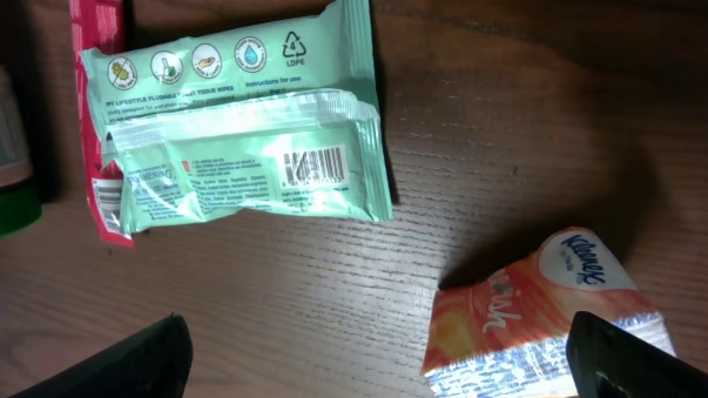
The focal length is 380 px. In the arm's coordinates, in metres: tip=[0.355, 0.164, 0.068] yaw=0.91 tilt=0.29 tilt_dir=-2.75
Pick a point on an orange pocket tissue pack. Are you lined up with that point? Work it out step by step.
Orange pocket tissue pack: pixel (494, 364)
Going straight down, the gripper lands at: (418, 239)
Gap right in the picture: about 0.033 m
Gap up in the picture: about -0.019 m
Picture right, in the arm's axes = (cos(yaw), sin(yaw)) = (cos(0.91), sin(0.91)) = (0.614, 0.790)
Picture up, in the arm's axes = (-sin(yaw), cos(yaw)) = (-0.790, 0.614)
Move = gap right * picture right + gap up * picture up = 0.033 * (0.614, 0.790) + (-0.019) * (-0.790, 0.614) = (0.035, 0.014) m
New position = tip + move = (0.355, 0.164) + (0.035, 0.014) = (0.390, 0.178) m
Distance to move = sqrt(0.035^2 + 0.014^2) = 0.038 m
Lined up (within 0.02 m)? 0.038 >= 0.02, so no
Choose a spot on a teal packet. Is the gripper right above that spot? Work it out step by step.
Teal packet: pixel (280, 153)
Going straight down, the gripper lands at: (418, 239)
Gap right in the picture: about -0.054 m
Gap up in the picture: about 0.039 m
Picture right, in the arm's axes = (cos(yaw), sin(yaw)) = (cos(0.91), sin(0.91)) = (0.614, 0.790)
Picture up, in the arm's axes = (-sin(yaw), cos(yaw)) = (-0.790, 0.614)
Move = gap right * picture right + gap up * picture up = -0.054 * (0.614, 0.790) + 0.039 * (-0.790, 0.614) = (-0.064, -0.019) m
New position = tip + move = (0.355, 0.164) + (-0.064, -0.019) = (0.291, 0.145) m
Distance to move = sqrt((-0.064)^2 + (-0.019)^2) = 0.067 m
Lined up (within 0.02 m)? 0.067 >= 0.02, so no
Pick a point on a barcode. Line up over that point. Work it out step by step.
Barcode: pixel (314, 166)
Going straight down, the gripper lands at: (418, 239)
Gap right in the picture: about -0.040 m
Gap up in the picture: about 0.034 m
Picture right, in the arm's axes = (cos(yaw), sin(yaw)) = (cos(0.91), sin(0.91)) = (0.614, 0.790)
Picture up, in the arm's axes = (-sin(yaw), cos(yaw)) = (-0.790, 0.614)
Move = gap right * picture right + gap up * picture up = -0.040 * (0.614, 0.790) + 0.034 * (-0.790, 0.614) = (-0.051, -0.011) m
New position = tip + move = (0.355, 0.164) + (-0.051, -0.011) = (0.304, 0.153) m
Distance to move = sqrt((-0.051)^2 + (-0.011)^2) = 0.052 m
Lined up before the move (within 0.02 m)? 0.052 >= 0.02, so no
